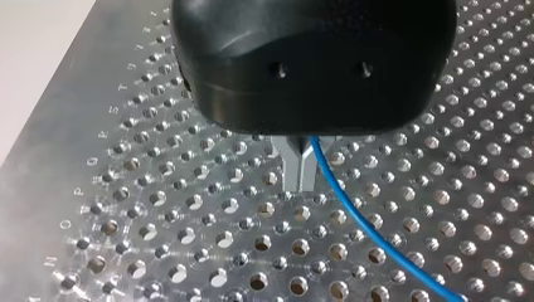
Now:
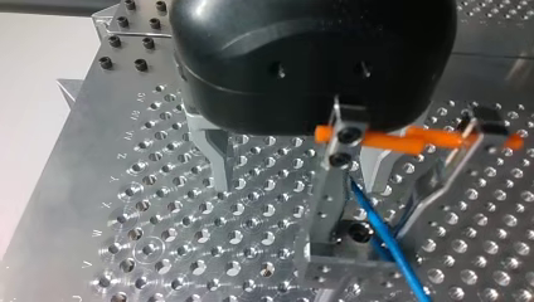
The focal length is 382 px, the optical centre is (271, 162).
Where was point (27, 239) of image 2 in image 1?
[91, 29]
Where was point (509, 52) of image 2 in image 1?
out of view
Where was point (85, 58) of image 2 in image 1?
out of view
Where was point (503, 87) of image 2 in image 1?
out of view
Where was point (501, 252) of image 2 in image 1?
[478, 66]
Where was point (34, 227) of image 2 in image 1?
[97, 22]
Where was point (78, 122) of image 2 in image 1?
out of view
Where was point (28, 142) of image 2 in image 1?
out of view
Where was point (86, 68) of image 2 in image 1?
out of view
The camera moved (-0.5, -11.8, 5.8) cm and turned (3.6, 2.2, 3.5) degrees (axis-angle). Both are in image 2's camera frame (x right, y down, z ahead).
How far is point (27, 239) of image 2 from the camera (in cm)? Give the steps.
In image 1: (91, 29)
Lens distortion: small
With the camera's turn undone = (91, 29) rotated by (-3.6, -2.2, -3.5) degrees = (69, 65)
Shift in y = 65 - 239 = -174 px
Pixels from centre = 65 - 162 = -97 px
Depth = (focal length · move down - pixels from centre · move ahead) / shift = (382 · (-11.8) - (-97) · 5.8) / (-174) = (-4507.6 - (-562.6)) / (-174) = -3945 / (-174) = 22.7 cm
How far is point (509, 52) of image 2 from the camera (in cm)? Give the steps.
In image 1: out of view, so can't triangulate
Depth by eye ≈ 36.8 cm
